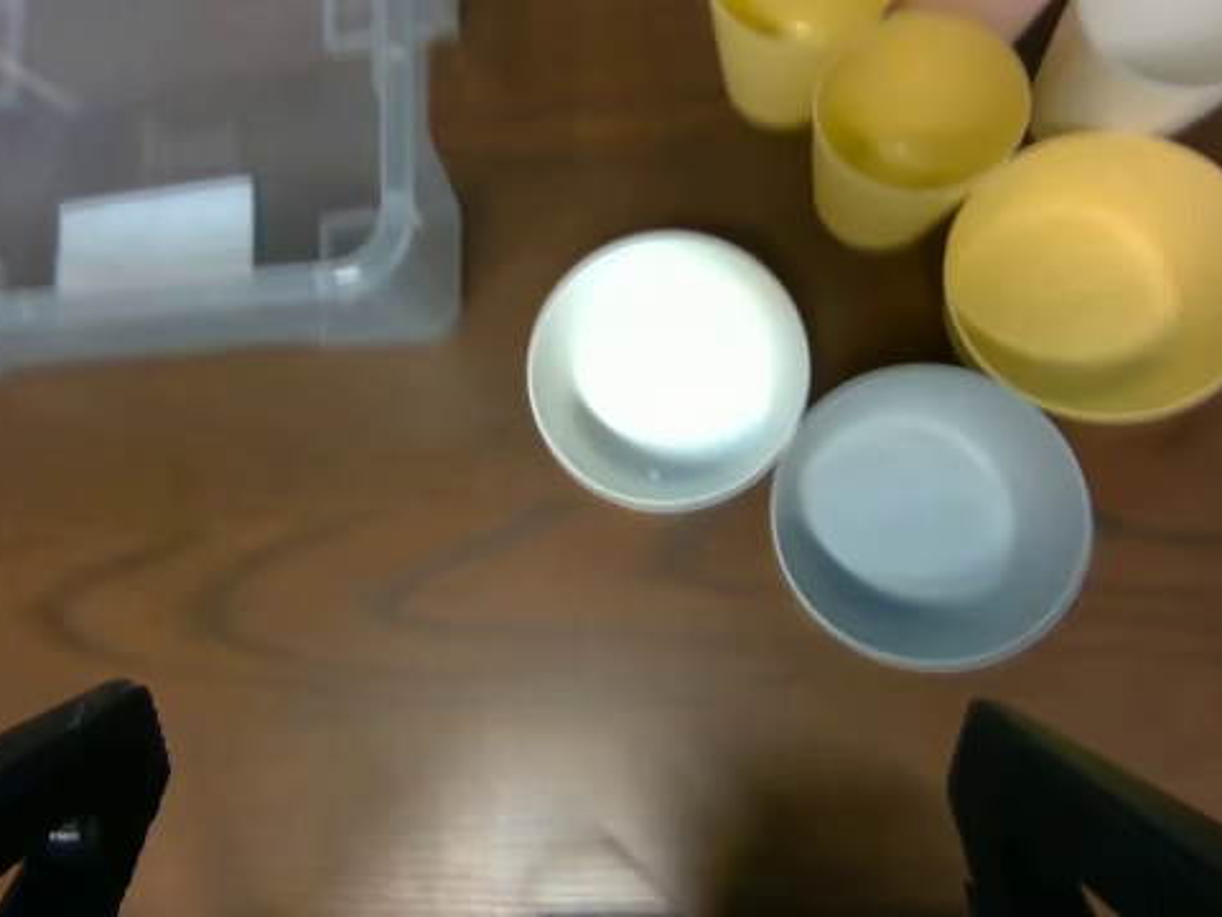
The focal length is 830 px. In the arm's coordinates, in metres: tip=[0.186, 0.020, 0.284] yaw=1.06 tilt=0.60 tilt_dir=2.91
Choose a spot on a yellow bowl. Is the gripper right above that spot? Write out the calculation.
Yellow bowl: pixel (1108, 268)
Going straight down, the gripper lands at: (670, 624)
Offset right in the picture: about 0.197 m
Offset up in the picture: about 0.157 m
Picture right, in the arm's axes = (cos(yaw), sin(yaw)) = (cos(1.06), sin(1.06)) = (0.489, 0.872)
Picture up, in the arm's axes = (-sin(yaw), cos(yaw)) = (-0.872, 0.489)
Move = offset right * picture right + offset up * picture up = 0.197 * (0.489, 0.872) + 0.157 * (-0.872, 0.489) = (-0.041, 0.249) m
Goal = tip + move = (0.186, 0.020) + (-0.041, 0.249) = (0.145, 0.269) m
Length of the move = sqrt((-0.041)^2 + 0.249^2) = 0.252 m
Lined up (within 0.02 m)? 0.252 >= 0.02, so no
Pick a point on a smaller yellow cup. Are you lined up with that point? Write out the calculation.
Smaller yellow cup: pixel (922, 100)
Going straight down, the gripper lands at: (670, 624)
Offset right in the picture: about 0.107 m
Offset up in the picture: about 0.209 m
Picture right, in the arm's axes = (cos(yaw), sin(yaw)) = (cos(1.06), sin(1.06)) = (0.489, 0.872)
Picture up, in the arm's axes = (-sin(yaw), cos(yaw)) = (-0.872, 0.489)
Move = offset right * picture right + offset up * picture up = 0.107 * (0.489, 0.872) + 0.209 * (-0.872, 0.489) = (-0.130, 0.196) m
Goal = tip + move = (0.186, 0.020) + (-0.130, 0.196) = (0.056, 0.216) m
Length of the move = sqrt((-0.130)^2 + 0.196^2) = 0.235 m
Lined up (within 0.02 m)? 0.235 >= 0.02, so no
